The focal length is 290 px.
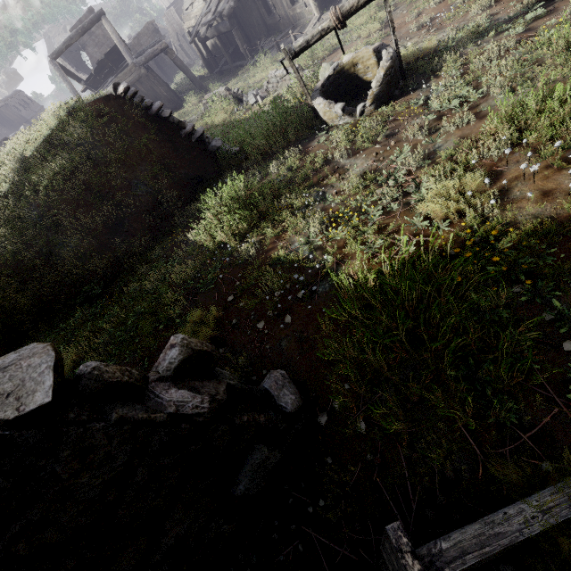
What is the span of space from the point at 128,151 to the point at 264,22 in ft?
62.7

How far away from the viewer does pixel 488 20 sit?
21.7ft

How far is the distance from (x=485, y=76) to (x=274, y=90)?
8.65 meters

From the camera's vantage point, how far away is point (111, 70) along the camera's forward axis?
24.6m

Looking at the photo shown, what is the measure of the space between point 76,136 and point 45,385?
22.8 feet

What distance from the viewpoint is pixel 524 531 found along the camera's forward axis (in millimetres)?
1533

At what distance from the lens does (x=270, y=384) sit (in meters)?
2.55

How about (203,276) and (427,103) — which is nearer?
(203,276)

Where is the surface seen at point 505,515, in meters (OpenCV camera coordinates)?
(1.23, 1.29, 1.60)

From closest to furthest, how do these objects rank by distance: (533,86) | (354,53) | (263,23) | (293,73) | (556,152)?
(556,152) < (533,86) < (354,53) < (293,73) < (263,23)

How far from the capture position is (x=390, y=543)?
157 centimetres

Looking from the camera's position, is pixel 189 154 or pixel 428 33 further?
pixel 428 33

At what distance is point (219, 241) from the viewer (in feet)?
18.2

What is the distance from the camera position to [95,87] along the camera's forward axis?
24953 millimetres

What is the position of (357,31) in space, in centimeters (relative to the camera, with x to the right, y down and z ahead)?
(298, -1052, 1184)

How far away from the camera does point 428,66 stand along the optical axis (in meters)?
6.34

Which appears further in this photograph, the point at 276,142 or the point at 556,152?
the point at 276,142

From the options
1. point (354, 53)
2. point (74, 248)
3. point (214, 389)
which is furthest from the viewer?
point (354, 53)

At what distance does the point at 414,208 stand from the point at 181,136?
6.00 m

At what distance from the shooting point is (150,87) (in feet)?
64.2

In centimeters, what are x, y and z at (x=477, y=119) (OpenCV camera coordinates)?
(303, -261, 450)

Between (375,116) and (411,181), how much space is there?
2792 mm

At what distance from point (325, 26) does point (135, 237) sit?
595 cm
